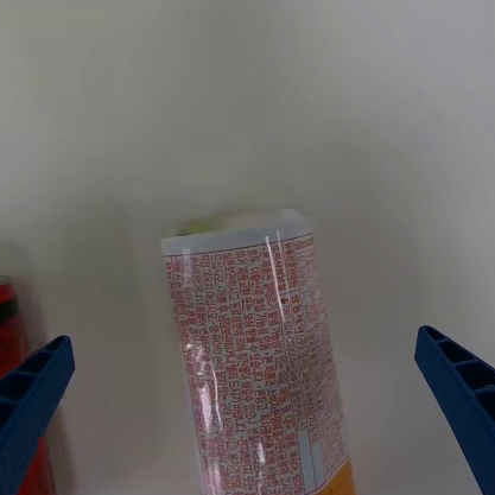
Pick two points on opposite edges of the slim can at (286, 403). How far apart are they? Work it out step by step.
Physical size ~ 4.9 cm
Opposite edges: (194, 417), (339, 396)
Size in the image = sqrt((339 - 194)**2 + (417 - 396)**2) = 147 px
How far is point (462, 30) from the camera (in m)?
0.184
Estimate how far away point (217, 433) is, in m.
0.138
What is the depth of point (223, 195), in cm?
18.9
